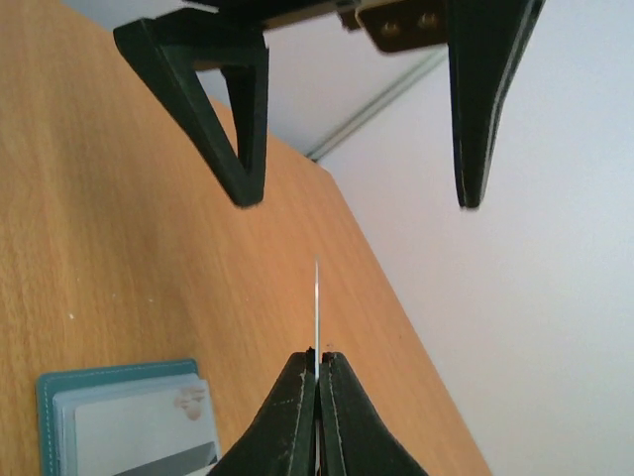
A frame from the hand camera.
Question: Can you tell me whether the point at (x=179, y=131) or the point at (x=602, y=347) is closer to the camera?
Answer: the point at (x=179, y=131)

Question: Looking at this photo, is the point at (x=227, y=397) or the point at (x=369, y=320) farther from where the picture was taken?
Answer: the point at (x=369, y=320)

Question: Give the depth of the point at (x=160, y=403) relative to the camera. In metres, please.
Answer: 0.233m

Question: With the point at (x=198, y=84) as zero, what's the depth of the point at (x=262, y=152)? In metres, please.
Answer: 0.032m

Question: Estimate the distance that separates the point at (x=198, y=84) and the point at (x=602, y=347). In metres, please.
Answer: 0.698m

